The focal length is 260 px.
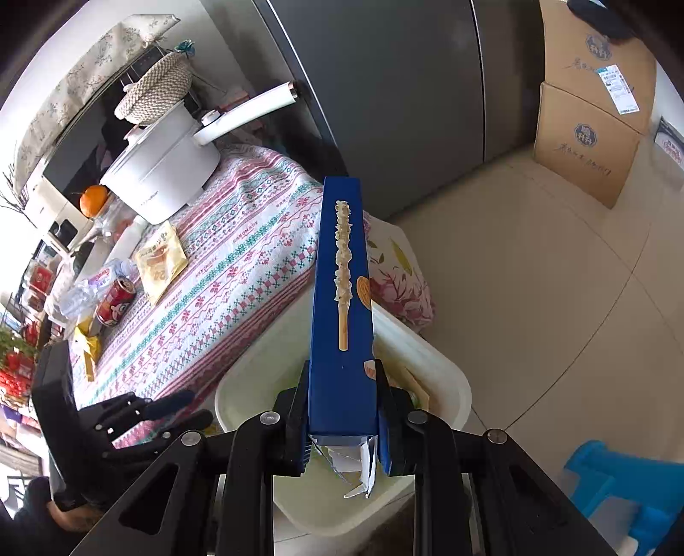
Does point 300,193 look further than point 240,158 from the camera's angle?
No

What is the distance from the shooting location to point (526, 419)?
0.366 meters

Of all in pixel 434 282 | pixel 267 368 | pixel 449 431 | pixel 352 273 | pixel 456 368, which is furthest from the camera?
pixel 434 282

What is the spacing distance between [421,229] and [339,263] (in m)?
0.541

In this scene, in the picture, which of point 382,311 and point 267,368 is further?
point 267,368

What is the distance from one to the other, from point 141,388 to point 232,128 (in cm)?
43.7

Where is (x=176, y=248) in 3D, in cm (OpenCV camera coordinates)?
(-26.9, -8.5, 35.6)

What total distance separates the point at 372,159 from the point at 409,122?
11.2 centimetres

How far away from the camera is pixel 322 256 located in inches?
4.79

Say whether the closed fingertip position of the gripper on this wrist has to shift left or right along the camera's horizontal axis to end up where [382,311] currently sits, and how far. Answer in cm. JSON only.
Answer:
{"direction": "right", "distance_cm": 3.8}

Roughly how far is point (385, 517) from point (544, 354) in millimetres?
437

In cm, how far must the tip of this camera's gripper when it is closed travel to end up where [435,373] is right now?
14.3

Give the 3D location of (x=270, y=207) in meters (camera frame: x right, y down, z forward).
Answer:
(-0.094, -0.121, 0.317)

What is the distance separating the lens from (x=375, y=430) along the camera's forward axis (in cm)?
8.0

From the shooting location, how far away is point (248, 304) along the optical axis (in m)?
0.259

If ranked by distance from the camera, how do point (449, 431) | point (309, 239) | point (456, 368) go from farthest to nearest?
1. point (309, 239)
2. point (456, 368)
3. point (449, 431)

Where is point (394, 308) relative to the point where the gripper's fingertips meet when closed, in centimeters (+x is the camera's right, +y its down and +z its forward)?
(7.5, -2.6, 25.9)

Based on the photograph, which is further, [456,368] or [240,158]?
[240,158]

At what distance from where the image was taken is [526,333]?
16.97 inches

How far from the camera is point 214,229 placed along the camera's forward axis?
0.346 m

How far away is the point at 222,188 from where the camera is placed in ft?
1.317

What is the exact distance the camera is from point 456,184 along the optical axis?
0.636 metres

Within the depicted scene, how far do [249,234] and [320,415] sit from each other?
27.9cm

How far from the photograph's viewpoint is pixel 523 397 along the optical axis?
38.5cm

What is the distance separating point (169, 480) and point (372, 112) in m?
0.516

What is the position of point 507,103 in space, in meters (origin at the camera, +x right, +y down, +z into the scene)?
(0.447, -0.540, 0.459)

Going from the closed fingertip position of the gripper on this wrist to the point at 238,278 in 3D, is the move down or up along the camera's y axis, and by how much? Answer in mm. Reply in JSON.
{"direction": "up", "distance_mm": 61}
